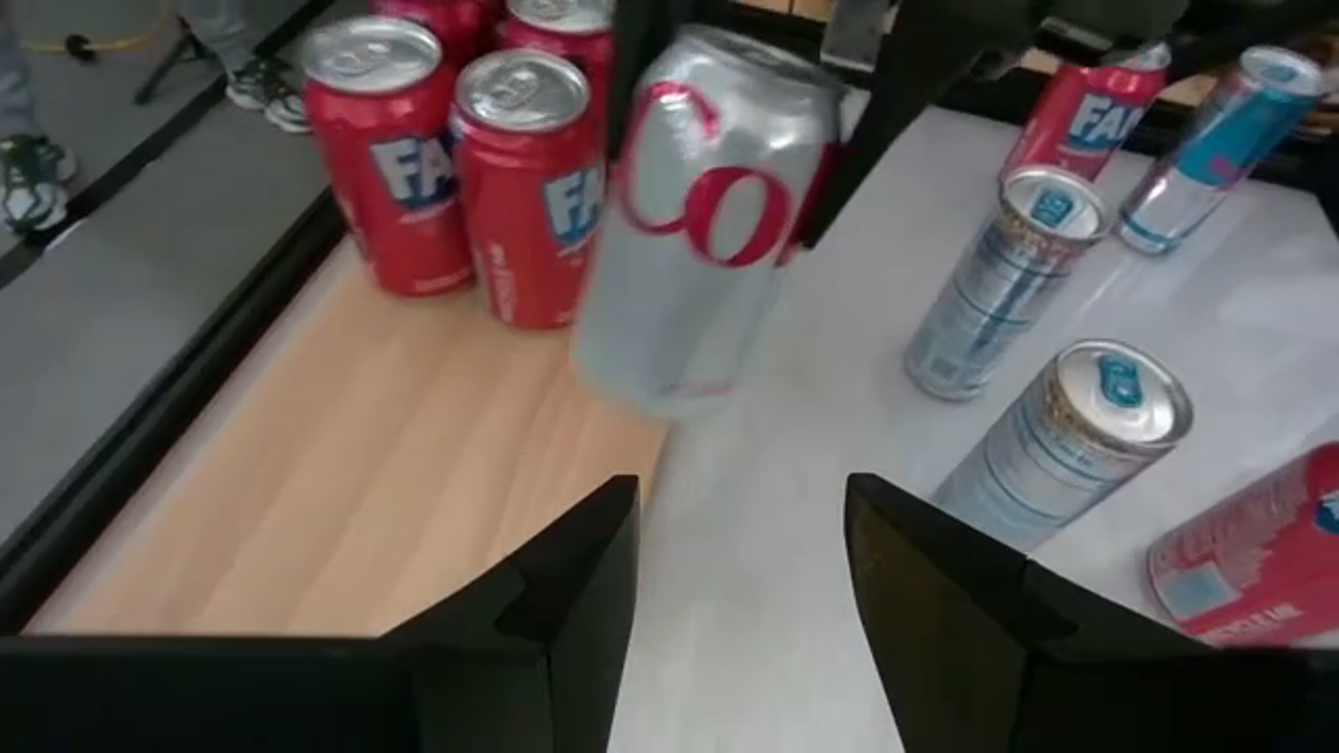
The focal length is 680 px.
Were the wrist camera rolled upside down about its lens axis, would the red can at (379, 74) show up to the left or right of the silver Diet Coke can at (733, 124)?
Right.
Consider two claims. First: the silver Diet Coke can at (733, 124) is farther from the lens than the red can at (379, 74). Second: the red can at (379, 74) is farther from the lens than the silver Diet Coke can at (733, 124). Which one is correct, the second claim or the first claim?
The second claim.
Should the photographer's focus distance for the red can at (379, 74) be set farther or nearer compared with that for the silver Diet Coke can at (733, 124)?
Farther.
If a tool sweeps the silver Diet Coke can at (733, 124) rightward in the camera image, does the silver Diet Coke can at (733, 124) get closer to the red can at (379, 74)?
No.
